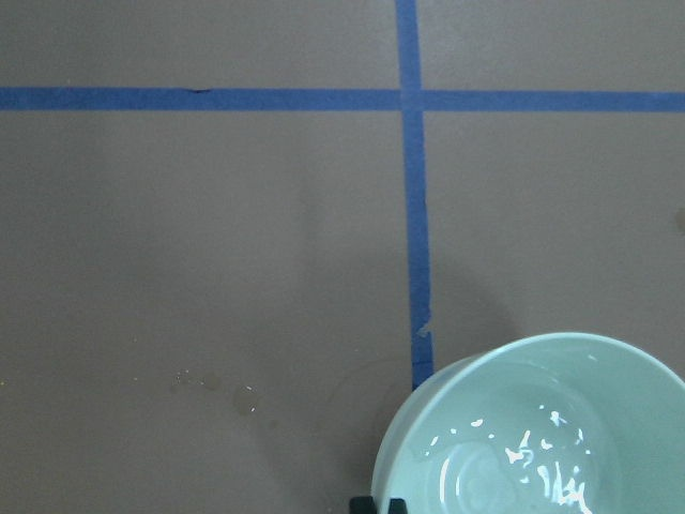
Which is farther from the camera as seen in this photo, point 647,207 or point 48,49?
point 647,207

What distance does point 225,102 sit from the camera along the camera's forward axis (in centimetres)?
21.9

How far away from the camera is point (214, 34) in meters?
0.219

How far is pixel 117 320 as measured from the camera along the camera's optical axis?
0.679 feet

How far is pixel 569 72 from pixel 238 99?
15.8 cm

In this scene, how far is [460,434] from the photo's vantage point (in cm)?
20.7

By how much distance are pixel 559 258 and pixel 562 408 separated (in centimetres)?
6.8

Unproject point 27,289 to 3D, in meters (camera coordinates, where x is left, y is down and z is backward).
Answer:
(0.130, 0.013, -0.204)

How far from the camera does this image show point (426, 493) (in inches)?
8.00

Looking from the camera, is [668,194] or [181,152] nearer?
[181,152]

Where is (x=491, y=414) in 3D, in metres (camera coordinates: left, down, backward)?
(-0.063, 0.065, -0.209)

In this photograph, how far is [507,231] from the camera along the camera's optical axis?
9.06 inches

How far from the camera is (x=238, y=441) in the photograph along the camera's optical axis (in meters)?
0.210

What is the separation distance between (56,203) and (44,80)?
0.053m

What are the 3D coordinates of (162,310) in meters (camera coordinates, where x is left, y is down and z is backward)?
(0.076, 0.021, -0.210)

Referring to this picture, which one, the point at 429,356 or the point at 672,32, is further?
the point at 672,32

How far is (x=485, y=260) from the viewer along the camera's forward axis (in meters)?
0.228

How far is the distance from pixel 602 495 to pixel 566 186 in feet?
0.447

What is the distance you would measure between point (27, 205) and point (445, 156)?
0.182 meters

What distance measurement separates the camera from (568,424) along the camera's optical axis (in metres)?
0.210

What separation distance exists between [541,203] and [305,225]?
111 mm
